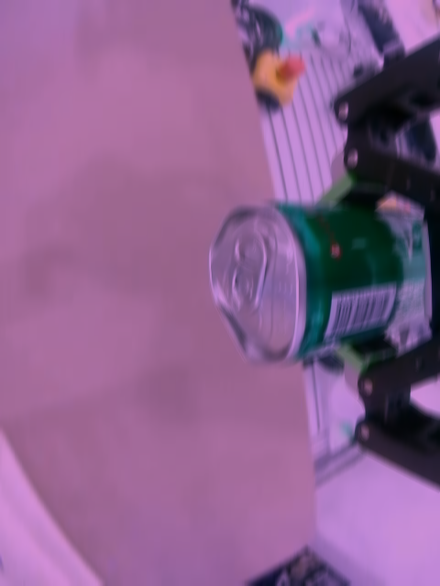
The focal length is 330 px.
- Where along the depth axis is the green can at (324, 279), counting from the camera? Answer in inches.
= 3.3
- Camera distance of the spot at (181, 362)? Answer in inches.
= 13.1
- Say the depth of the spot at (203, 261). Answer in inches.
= 13.3
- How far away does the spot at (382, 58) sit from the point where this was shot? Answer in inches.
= 26.2
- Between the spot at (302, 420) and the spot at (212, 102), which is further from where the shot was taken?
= spot at (302, 420)
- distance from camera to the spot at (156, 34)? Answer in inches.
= 11.8
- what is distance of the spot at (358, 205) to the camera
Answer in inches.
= 4.3
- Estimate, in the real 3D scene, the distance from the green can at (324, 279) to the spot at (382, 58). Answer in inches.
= 37.3
